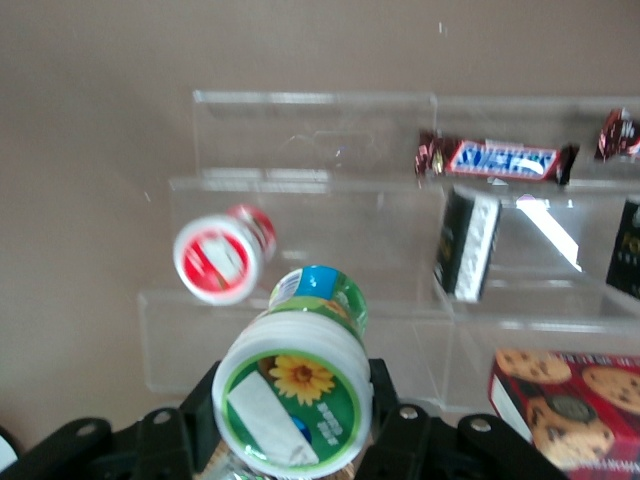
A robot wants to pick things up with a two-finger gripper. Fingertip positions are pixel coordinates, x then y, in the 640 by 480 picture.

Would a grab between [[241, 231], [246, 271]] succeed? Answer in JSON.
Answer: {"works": false, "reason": "too_narrow"}

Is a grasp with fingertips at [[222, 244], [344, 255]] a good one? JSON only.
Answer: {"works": false, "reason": "finger_hits_object"}

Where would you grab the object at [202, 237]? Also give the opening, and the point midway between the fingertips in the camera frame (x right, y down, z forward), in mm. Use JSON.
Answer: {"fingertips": [[192, 209], [266, 293]], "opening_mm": 82, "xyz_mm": [-70, 9, 283]}

